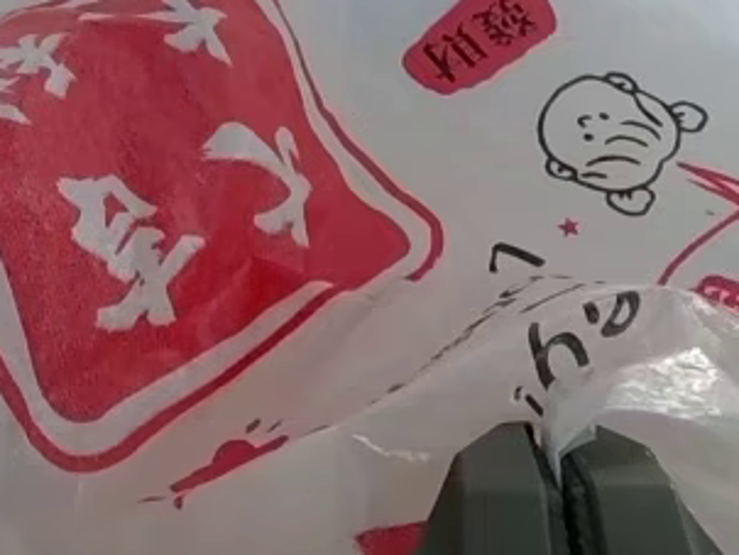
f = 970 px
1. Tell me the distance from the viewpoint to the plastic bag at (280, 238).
16.3 cm
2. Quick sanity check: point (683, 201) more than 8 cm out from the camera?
yes
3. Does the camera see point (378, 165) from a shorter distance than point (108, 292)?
no
